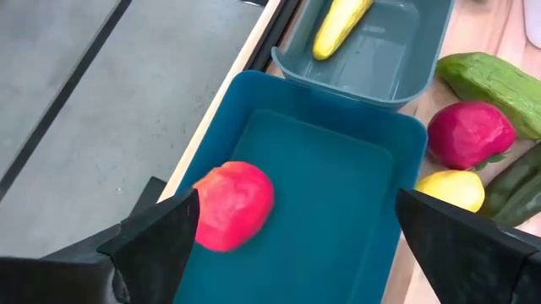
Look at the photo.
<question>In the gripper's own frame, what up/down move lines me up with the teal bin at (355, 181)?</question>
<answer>6.9cm down</answer>
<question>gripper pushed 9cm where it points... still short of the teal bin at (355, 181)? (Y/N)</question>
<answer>Y</answer>
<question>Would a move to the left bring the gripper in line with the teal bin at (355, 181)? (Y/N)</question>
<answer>N</answer>
